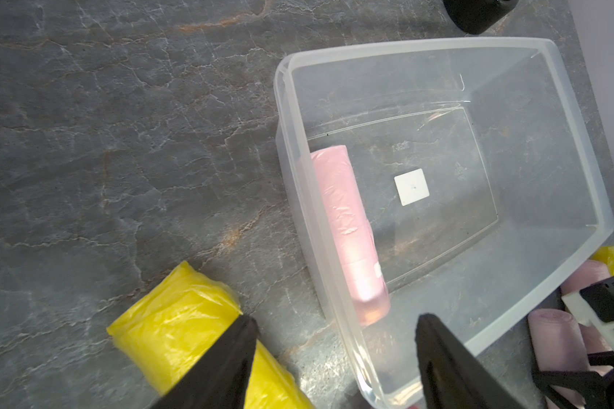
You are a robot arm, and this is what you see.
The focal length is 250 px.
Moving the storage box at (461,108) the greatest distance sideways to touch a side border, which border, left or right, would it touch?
left
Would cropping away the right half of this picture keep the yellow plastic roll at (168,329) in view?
yes
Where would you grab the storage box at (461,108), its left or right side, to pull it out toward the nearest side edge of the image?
right
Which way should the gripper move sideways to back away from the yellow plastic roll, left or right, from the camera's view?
right
